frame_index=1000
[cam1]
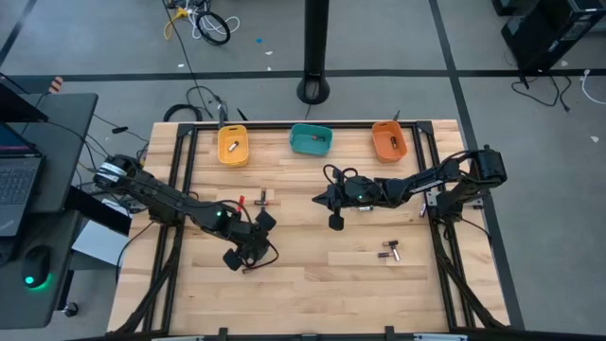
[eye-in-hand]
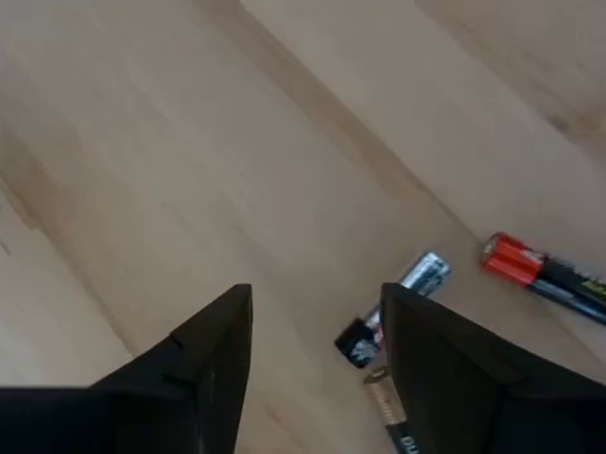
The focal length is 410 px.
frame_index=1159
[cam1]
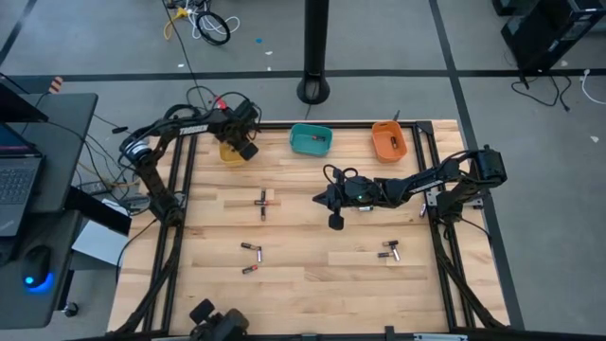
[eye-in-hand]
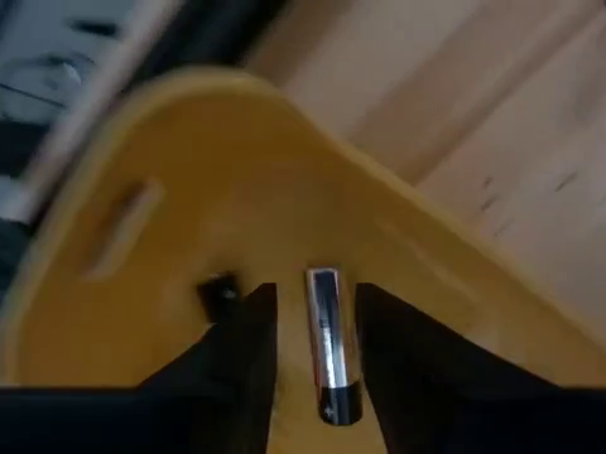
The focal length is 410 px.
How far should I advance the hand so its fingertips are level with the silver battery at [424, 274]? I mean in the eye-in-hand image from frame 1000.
3.1cm
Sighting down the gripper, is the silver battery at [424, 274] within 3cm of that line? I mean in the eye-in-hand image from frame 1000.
no
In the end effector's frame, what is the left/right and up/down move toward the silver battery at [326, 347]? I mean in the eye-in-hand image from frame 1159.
right: 0.4cm, then down: 1.5cm
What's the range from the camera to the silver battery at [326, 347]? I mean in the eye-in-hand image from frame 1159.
11.5cm
